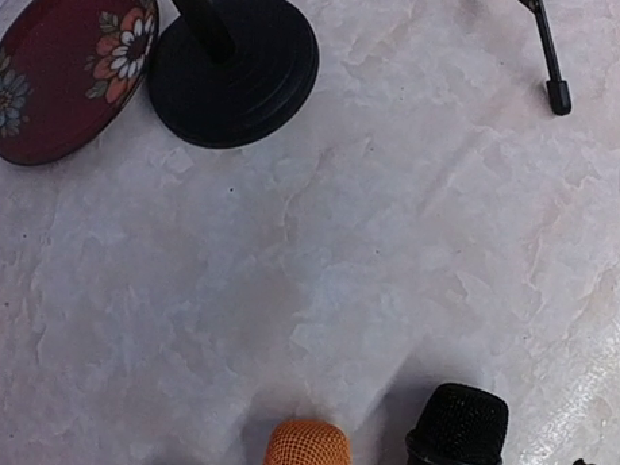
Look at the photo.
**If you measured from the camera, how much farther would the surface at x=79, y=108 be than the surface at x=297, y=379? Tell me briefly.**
My estimate is 4.3cm.

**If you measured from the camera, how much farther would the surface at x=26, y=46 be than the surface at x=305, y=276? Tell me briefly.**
My estimate is 5.1cm.

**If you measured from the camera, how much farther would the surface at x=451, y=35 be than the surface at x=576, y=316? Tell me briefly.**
My estimate is 3.8cm.

